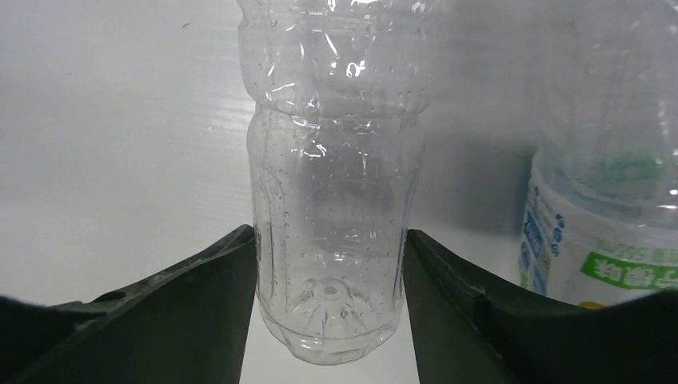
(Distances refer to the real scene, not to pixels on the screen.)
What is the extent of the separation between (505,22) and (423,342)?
0.119 meters

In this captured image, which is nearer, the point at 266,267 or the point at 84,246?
the point at 266,267

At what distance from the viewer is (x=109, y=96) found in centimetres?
17.2

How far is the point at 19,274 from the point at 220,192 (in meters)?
0.194

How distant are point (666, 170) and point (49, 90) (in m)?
0.292

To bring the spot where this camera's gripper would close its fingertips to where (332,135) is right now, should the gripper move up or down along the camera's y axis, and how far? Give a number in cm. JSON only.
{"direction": "up", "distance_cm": 3.9}

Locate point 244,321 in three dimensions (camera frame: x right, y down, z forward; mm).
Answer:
(-33, 46, 122)

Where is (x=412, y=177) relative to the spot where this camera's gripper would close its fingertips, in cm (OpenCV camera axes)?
(3.6, -2.4, 0.2)

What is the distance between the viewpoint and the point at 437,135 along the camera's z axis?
152mm

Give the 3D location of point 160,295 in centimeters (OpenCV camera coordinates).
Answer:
(-3.8, 2.2, 7.3)

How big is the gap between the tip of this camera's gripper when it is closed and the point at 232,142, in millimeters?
69

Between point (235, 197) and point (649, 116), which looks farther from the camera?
point (235, 197)

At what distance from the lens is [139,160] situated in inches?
7.35

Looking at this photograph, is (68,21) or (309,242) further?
(68,21)

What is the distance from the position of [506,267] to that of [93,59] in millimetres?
229

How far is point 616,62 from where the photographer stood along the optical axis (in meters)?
0.127

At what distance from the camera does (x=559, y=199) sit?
107 millimetres

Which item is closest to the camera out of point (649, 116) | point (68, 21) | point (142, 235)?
point (649, 116)

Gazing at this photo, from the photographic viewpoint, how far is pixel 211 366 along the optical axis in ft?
0.289

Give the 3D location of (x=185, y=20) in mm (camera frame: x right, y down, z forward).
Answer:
(-66, -74, 149)

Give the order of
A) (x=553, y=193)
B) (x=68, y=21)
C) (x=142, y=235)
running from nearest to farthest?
(x=553, y=193) < (x=68, y=21) < (x=142, y=235)

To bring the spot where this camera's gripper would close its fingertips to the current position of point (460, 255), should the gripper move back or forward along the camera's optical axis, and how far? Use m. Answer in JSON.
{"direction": "forward", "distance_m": 0.027}

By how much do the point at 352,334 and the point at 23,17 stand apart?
8.27 inches

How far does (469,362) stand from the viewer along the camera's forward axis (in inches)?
3.04

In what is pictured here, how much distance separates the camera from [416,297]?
12.3 centimetres

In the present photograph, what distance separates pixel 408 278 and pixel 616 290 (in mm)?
66

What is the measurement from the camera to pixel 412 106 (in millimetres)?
141
